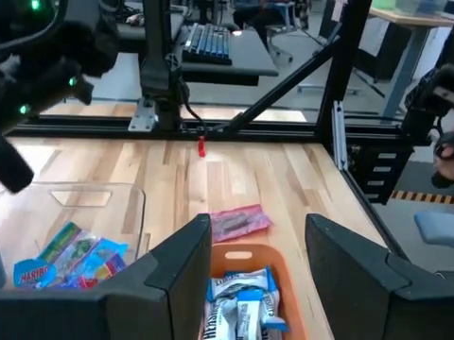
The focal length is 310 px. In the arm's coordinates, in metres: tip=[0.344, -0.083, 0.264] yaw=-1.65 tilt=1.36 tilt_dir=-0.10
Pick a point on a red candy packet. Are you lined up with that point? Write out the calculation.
Red candy packet: at (235, 222)
Spot straight below the gripper: below the picture
Offset right in the picture: about 0.020 m
Offset up in the picture: about 0.283 m
Picture right, in the arm's axes = (cos(yaw), sin(yaw)) = (cos(-1.65), sin(-1.65)) = (-0.079, -0.997)
Picture up, in the arm's axes = (-sin(yaw), cos(yaw)) = (0.997, -0.079)
Move = offset right * picture right + offset up * picture up = 0.020 * (-0.079, -0.997) + 0.283 * (0.997, -0.079) = (0.281, -0.042) m
New position = tip + move = (0.344, -0.083) + (0.281, -0.042) = (0.625, -0.125) m
Length of the move = sqrt(0.281^2 + (-0.042)^2) = 0.284 m
Lined up (within 0.02 m)? 0.284 >= 0.02, so no
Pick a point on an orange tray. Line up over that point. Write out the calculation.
Orange tray: at (235, 256)
Spot straight below the gripper: below the picture
Offset right in the picture: about 0.015 m
Offset up in the picture: about 0.185 m
Picture right, in the arm's axes = (cos(yaw), sin(yaw)) = (cos(-1.65), sin(-1.65)) = (-0.079, -0.997)
Picture up, in the arm's axes = (-sin(yaw), cos(yaw)) = (0.997, -0.079)
Move = offset right * picture right + offset up * picture up = 0.015 * (-0.079, -0.997) + 0.185 * (0.997, -0.079) = (0.183, -0.030) m
New position = tip + move = (0.344, -0.083) + (0.183, -0.030) = (0.527, -0.113) m
Length of the move = sqrt(0.183^2 + (-0.030)^2) = 0.185 m
Lined up before moving (within 0.02 m)? 0.185 >= 0.02, so no
